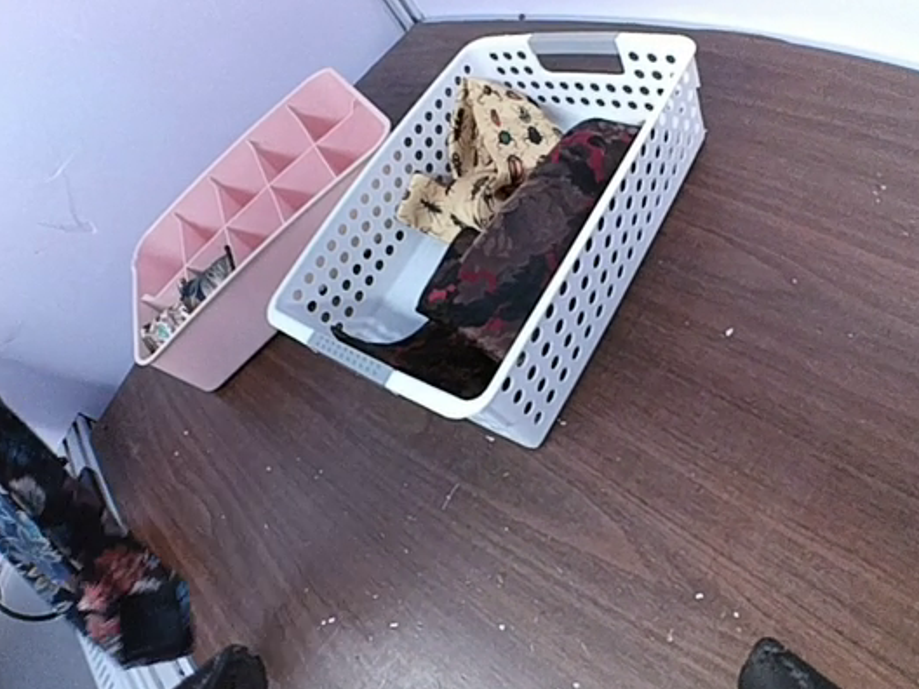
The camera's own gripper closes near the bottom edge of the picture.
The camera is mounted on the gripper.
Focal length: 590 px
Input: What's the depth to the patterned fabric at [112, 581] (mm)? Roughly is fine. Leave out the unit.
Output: 317
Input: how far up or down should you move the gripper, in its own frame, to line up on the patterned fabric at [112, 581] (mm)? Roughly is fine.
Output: down by 169
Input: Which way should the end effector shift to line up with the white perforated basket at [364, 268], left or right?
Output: left
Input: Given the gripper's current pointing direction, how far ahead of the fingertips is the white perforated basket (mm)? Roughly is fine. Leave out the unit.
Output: 385
